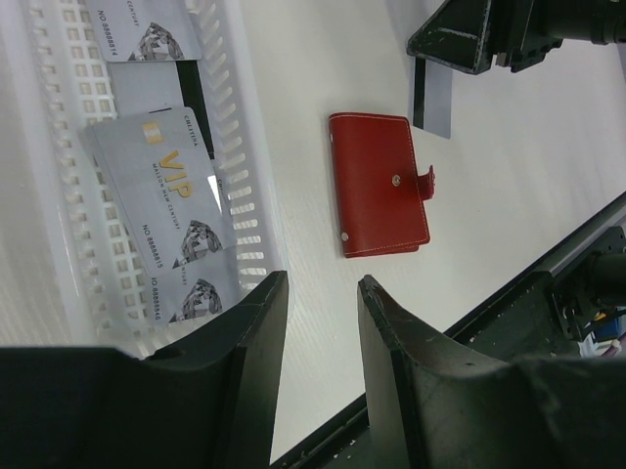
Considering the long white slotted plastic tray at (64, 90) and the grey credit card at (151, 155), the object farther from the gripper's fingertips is the long white slotted plastic tray.
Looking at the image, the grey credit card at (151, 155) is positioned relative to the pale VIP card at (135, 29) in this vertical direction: down.
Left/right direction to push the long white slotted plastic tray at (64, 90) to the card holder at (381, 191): right.
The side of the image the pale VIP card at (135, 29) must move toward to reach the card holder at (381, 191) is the right.
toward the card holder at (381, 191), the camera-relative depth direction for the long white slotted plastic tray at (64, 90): farther
